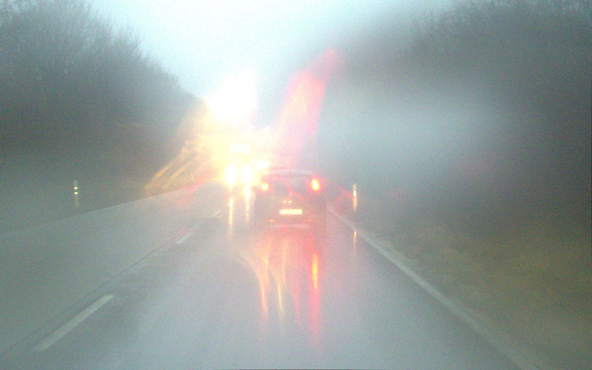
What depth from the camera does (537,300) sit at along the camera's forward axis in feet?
37.4

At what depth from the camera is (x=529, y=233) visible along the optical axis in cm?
2949

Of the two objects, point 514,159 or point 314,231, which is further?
point 514,159

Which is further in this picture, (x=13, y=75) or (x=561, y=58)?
(x=13, y=75)

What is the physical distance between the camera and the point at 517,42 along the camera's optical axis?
35.5 meters

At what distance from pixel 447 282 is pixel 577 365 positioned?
6239 mm

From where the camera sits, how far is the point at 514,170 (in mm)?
29756

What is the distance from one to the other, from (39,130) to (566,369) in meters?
40.1

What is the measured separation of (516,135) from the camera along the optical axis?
33551 millimetres

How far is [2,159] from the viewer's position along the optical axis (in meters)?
36.5

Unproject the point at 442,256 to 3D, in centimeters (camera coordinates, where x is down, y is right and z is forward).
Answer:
(118, 236, 1676)

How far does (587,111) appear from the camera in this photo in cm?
2543

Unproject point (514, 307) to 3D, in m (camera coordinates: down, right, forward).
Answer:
(1.34, 2.35, 11.27)

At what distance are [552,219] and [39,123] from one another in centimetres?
2636

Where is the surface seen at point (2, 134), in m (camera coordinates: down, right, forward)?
(-1.59, -9.98, 36.21)

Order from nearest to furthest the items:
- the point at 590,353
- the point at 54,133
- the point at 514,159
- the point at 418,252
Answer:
the point at 590,353 < the point at 418,252 < the point at 514,159 < the point at 54,133

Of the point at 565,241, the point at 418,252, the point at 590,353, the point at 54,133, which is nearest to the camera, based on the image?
the point at 590,353

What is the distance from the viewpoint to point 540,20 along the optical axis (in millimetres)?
34832

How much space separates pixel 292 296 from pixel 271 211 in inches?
74.8

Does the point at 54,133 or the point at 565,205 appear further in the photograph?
the point at 54,133

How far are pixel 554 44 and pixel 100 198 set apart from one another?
1592cm

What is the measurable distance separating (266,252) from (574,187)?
916 cm

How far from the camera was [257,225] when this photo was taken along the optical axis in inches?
922
